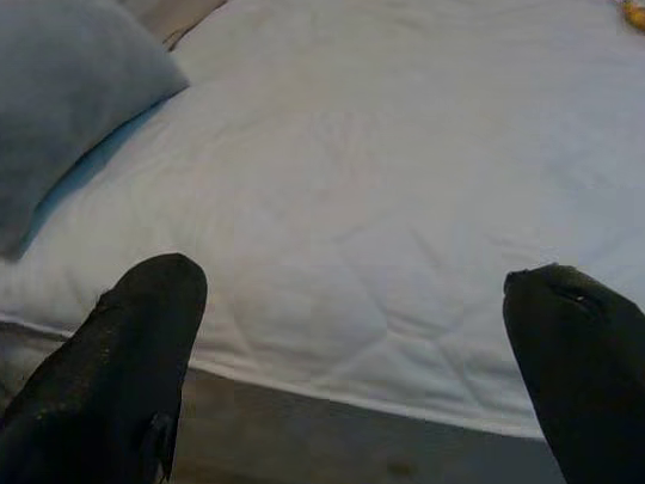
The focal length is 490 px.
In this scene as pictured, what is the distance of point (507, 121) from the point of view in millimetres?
523

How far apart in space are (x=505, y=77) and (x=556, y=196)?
0.777 feet

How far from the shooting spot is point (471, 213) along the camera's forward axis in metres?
0.430

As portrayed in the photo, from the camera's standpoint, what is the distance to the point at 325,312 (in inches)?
16.13

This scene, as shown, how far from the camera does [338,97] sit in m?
0.632

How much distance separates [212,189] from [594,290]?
46.9 centimetres

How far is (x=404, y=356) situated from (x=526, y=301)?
0.309 m

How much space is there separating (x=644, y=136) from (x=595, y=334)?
484 mm

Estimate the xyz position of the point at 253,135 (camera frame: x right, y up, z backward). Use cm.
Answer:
(-8.3, 12.9, -58.8)

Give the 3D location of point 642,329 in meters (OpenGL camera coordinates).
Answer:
(0.047, -0.013, -0.072)

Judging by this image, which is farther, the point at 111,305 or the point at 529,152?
the point at 529,152

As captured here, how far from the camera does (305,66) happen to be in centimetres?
72.8

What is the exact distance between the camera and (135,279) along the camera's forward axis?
0.088m

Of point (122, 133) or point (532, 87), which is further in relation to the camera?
point (122, 133)

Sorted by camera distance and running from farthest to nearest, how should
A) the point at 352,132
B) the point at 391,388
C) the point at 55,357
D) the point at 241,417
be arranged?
the point at 352,132 > the point at 241,417 > the point at 391,388 > the point at 55,357

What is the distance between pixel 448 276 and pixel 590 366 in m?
0.329

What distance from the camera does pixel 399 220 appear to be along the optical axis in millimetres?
440

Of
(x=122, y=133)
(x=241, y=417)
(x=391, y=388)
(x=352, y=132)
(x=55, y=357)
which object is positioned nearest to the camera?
(x=55, y=357)

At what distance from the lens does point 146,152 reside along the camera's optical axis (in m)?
0.601

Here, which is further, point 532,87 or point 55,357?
point 532,87

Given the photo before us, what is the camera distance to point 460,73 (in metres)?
0.624

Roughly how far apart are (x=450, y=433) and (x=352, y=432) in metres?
0.088

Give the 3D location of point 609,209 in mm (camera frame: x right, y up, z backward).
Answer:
(239, 27, -405)
